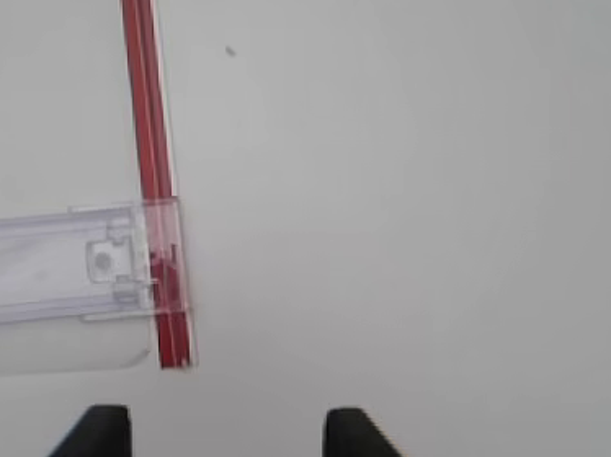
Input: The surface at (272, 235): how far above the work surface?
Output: 0.0 cm.
